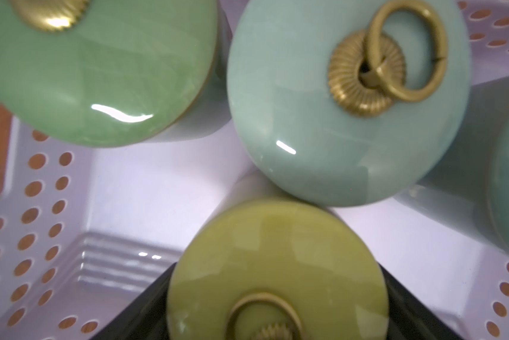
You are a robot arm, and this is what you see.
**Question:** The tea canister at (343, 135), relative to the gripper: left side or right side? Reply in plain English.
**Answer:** In this image, the tea canister at (343, 135) sits on the gripper's right.

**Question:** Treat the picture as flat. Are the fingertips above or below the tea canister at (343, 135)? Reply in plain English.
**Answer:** In the picture, the fingertips are below the tea canister at (343, 135).

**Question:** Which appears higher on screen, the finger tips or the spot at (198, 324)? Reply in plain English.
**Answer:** In the frame, the finger tips appear higher than the spot at (198, 324).

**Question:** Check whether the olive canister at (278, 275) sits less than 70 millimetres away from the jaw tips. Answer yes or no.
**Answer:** Yes.

